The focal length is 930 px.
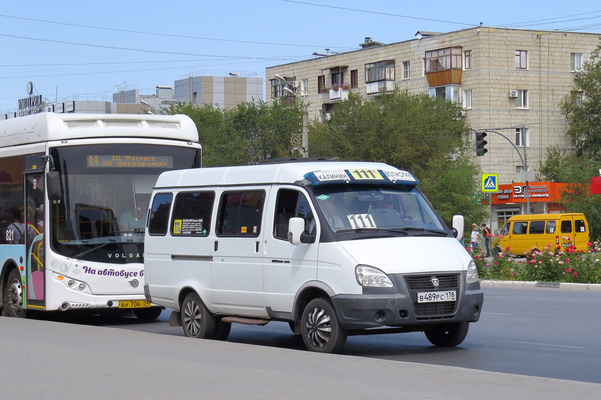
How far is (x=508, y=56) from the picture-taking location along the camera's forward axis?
67188 millimetres

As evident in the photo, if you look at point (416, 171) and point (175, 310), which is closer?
point (175, 310)

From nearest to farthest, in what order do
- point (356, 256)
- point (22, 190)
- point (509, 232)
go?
point (356, 256) < point (22, 190) < point (509, 232)

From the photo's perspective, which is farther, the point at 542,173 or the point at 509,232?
the point at 542,173

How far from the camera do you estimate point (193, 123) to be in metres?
16.1

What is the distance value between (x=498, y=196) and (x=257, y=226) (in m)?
56.6

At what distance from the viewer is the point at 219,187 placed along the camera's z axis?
12.0 m

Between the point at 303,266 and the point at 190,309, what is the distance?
2.43 meters

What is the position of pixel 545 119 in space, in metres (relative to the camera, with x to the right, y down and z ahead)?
(18.27, -5.98, 69.19)

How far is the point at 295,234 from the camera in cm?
1044

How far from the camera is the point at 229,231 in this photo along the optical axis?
1173cm

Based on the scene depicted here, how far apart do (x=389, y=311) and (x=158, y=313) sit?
23.6ft

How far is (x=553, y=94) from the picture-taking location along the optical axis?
69.4 meters

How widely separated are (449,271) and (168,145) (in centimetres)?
666

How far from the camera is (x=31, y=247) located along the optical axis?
14977 mm

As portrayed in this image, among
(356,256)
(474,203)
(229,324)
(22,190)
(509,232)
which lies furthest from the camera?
(474,203)

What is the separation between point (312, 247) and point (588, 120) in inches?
2499

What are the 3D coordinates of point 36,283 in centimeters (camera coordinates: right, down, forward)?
(-420, 132, 1474)

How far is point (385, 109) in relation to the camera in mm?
62094

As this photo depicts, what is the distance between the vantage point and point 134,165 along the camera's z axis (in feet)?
48.9

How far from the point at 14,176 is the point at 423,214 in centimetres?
798

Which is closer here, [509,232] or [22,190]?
[22,190]

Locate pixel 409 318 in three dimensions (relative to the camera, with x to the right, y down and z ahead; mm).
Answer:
(1170, 1275, 9953)
